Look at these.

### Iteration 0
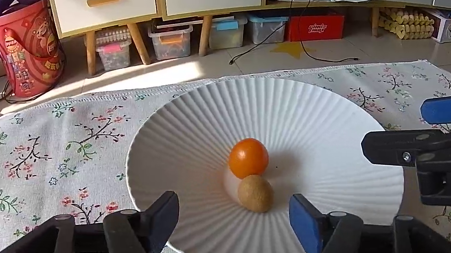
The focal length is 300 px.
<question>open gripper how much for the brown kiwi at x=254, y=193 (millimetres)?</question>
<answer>26 mm</answer>
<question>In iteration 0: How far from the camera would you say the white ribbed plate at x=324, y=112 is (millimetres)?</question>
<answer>279 mm</answer>

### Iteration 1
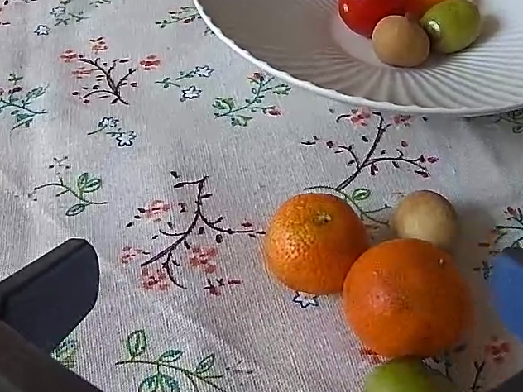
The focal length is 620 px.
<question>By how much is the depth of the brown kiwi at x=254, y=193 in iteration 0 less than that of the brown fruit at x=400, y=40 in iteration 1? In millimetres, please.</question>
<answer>82 mm</answer>
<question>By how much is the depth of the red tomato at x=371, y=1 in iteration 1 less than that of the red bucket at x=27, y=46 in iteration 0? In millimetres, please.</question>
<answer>584 mm</answer>
